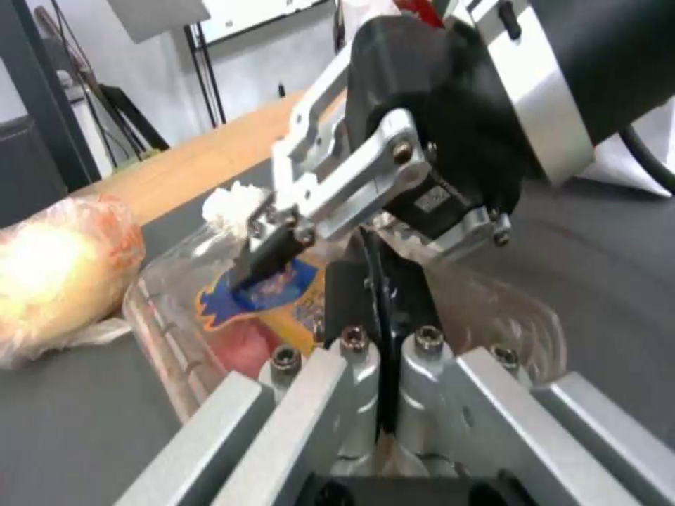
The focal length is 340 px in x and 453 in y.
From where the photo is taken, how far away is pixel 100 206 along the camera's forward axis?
0.813ft

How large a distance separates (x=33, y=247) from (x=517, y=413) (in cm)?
27.4

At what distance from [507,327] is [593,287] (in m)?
0.049

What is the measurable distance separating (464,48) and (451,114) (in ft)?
0.055

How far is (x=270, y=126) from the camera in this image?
535 mm

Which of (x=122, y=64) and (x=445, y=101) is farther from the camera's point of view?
(x=122, y=64)

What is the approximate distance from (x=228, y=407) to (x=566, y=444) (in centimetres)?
6.9

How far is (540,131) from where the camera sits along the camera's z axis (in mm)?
93

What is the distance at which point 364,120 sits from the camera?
10.3cm

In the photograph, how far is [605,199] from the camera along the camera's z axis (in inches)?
8.49

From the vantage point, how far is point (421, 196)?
12.4cm

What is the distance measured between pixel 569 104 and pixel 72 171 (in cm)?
80.9

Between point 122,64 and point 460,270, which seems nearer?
point 460,270

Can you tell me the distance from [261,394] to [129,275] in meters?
0.220

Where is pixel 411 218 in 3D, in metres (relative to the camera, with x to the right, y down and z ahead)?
(0.030, -0.011, 0.135)

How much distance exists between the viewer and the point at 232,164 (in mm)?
454

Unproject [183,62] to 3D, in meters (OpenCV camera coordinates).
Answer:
(-1.098, -1.039, 2.434)

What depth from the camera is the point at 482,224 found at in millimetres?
133

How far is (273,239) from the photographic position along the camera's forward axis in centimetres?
15.2

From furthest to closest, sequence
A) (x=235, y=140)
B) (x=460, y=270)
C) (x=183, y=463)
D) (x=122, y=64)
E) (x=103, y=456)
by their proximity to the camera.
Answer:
(x=122, y=64)
(x=235, y=140)
(x=460, y=270)
(x=103, y=456)
(x=183, y=463)

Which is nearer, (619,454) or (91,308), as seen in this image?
(619,454)

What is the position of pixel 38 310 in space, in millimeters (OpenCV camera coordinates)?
(-185, 26, 209)

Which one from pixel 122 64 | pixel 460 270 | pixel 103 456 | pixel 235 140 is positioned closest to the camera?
pixel 103 456
